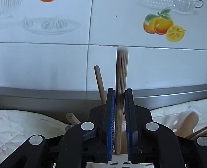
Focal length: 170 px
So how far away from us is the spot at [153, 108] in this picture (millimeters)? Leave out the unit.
398

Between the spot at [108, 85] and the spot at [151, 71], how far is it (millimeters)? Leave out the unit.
100

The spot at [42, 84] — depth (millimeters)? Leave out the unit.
346

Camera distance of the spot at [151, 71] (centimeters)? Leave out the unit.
36.2

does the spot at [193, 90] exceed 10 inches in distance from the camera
yes

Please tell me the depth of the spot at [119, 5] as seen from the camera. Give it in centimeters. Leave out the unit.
26.5

